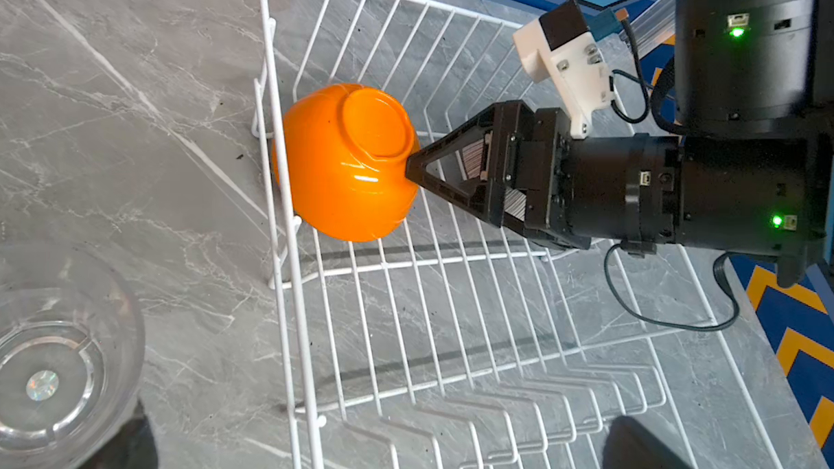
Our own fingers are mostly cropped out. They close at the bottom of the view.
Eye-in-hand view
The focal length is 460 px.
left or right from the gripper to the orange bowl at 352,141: Left
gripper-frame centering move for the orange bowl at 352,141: 0.017 meters left, 0.022 meters down
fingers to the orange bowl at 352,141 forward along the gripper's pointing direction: 0.211 meters
